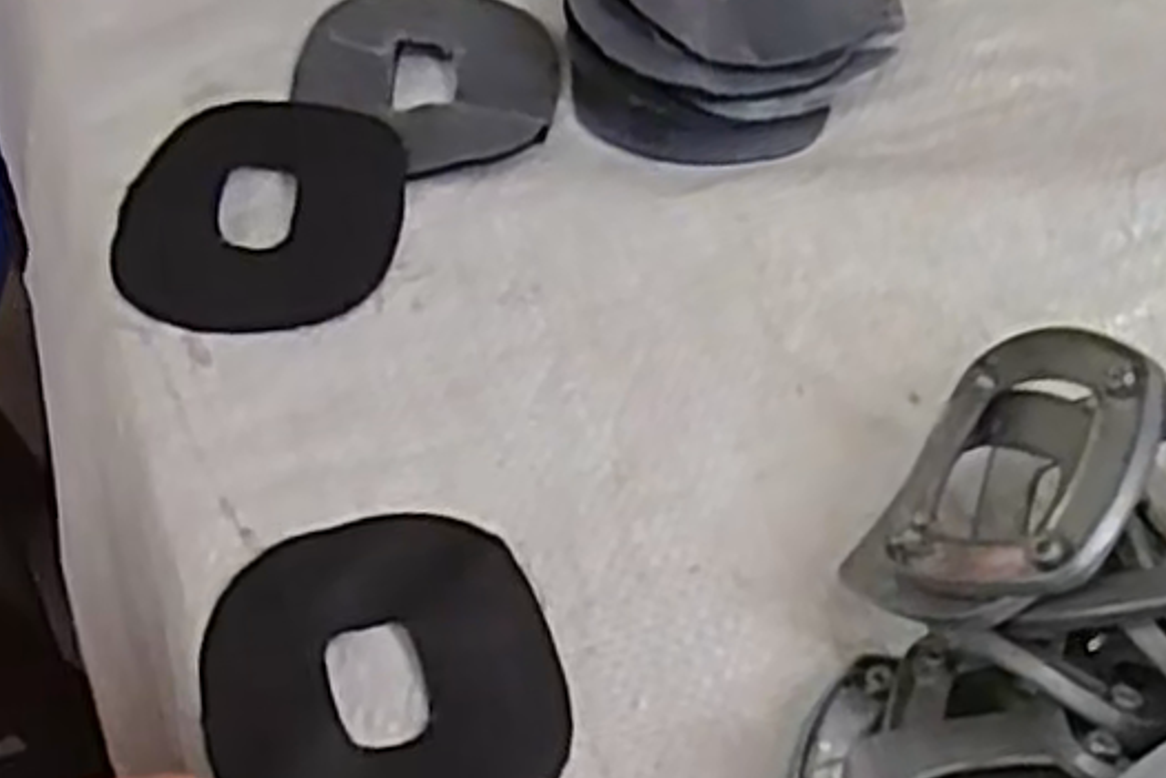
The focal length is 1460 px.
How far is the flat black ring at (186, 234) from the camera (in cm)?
40.2
